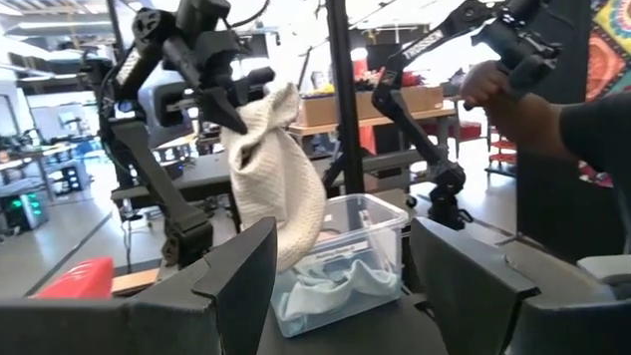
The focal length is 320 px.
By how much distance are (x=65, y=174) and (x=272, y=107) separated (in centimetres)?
567.1

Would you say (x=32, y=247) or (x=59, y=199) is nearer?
(x=32, y=247)

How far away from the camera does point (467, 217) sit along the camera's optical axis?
0.78m

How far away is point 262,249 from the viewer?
0.278 feet

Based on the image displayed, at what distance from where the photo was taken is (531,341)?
56mm

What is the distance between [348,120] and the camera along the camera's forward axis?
2.081 ft

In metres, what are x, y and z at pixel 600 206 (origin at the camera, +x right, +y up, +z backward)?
(1.550, -0.160, -1.724)

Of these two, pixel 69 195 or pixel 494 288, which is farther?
pixel 69 195

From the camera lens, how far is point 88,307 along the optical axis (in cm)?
3.6

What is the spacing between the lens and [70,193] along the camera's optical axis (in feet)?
16.23

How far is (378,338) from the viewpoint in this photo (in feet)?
1.54

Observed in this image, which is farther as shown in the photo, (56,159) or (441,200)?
(56,159)

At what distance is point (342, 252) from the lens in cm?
46.0

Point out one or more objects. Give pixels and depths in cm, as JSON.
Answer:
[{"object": "far-off hanging towel", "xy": [280, 187], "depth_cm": 41.8}, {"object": "light blue towel", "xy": [335, 287], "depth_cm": 47.2}]

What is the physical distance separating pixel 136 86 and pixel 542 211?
2415 millimetres

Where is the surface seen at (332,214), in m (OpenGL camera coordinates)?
(0.032, -0.071, -0.612)

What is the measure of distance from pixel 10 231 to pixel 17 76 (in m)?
2.16

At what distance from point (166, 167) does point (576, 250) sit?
2264 mm
